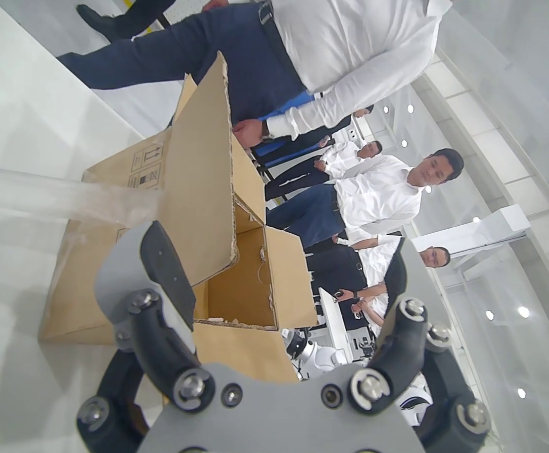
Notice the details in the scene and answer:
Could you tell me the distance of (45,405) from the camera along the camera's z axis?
0.743 feet

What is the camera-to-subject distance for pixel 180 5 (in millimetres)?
1688

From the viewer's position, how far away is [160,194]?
24.5 centimetres

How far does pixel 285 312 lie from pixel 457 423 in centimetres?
44.3

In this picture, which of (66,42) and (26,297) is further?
(66,42)

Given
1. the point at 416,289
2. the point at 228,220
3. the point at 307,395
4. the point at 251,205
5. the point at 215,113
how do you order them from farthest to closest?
the point at 251,205 → the point at 215,113 → the point at 228,220 → the point at 416,289 → the point at 307,395

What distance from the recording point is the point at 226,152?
0.176 m

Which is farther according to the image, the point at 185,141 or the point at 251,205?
the point at 251,205

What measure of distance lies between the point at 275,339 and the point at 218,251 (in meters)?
0.317

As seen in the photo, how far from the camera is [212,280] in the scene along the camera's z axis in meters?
0.542

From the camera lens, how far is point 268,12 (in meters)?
0.769

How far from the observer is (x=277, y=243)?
1.837ft

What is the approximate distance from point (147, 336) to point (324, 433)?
0.053m

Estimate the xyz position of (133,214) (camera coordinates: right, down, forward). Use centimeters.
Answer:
(-13.1, -1.2, 21.9)

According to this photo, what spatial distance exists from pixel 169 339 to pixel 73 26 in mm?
1801

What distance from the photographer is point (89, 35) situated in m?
1.224

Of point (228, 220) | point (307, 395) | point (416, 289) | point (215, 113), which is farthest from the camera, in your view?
point (215, 113)

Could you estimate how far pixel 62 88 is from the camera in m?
0.346

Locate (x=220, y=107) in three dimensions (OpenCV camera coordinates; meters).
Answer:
(-0.046, -0.103, 0.204)

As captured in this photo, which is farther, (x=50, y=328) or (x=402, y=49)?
(x=402, y=49)

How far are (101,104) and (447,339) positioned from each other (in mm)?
554

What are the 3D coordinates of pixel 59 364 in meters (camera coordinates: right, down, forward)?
(-0.241, 0.154, 0.251)

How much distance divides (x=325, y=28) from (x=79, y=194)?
0.899m
